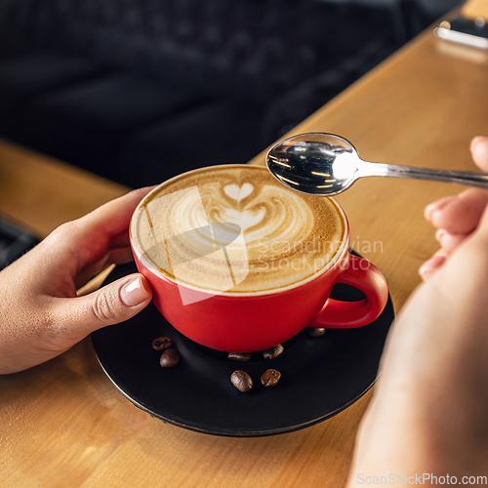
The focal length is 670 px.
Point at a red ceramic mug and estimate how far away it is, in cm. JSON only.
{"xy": [264, 305], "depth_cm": 31.4}
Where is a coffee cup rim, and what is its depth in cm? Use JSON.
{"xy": [232, 294], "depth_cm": 30.8}
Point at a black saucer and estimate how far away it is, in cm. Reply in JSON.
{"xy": [212, 387], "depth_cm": 32.8}
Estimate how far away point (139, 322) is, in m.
0.366
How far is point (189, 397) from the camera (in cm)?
32.1
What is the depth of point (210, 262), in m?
0.324
